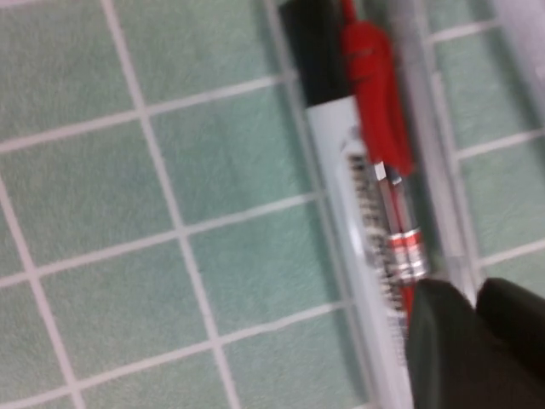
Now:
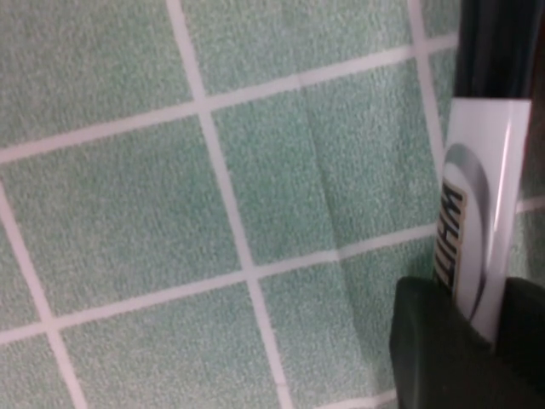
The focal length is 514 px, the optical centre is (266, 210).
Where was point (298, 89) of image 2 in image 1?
[208, 102]
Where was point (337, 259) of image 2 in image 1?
[243, 220]
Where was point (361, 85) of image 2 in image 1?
[251, 99]
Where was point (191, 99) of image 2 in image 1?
[134, 108]
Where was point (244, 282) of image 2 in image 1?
[177, 238]
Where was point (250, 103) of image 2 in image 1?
[176, 111]
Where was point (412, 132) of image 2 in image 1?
[287, 130]
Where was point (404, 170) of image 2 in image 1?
[285, 157]
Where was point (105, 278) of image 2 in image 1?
[73, 238]
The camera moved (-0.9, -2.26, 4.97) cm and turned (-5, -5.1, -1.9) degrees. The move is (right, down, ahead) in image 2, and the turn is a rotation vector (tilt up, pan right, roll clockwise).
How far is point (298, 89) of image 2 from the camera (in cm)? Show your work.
Match in image 1: (208, 102)
Lens distortion: small
Corrected for the turn = (208, 102) rotated by (5, 5.1, 1.9) degrees = (258, 54)
Parallax in x = 258 - 298 = -40 px
Pixels from centre = 258 - 266 = -8 px
Depth = (focal length * move right - pixels from centre * move ahead) / parallax = (514 * (-0.9) - (-8) * 4.97) / (-40) = (-462.6 - (-39.76)) / (-40) = -422.84 / (-40) = 10.6 cm
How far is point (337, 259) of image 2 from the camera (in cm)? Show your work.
Match in image 1: (243, 220)
Lens distortion: small
Corrected for the turn = (243, 220) rotated by (5, 5.1, 1.9) degrees = (289, 175)
Parallax in y = 175 - 259 = -84 px
Pixels from centre = 175 - 210 = -35 px
Depth = (focal length * move down - pixels from centre * move ahead) / parallax = (514 * (-2.26) - (-35) * 4.97) / (-84) = (-1161.64 - (-173.95)) / (-84) = -987.69 / (-84) = 11.8 cm
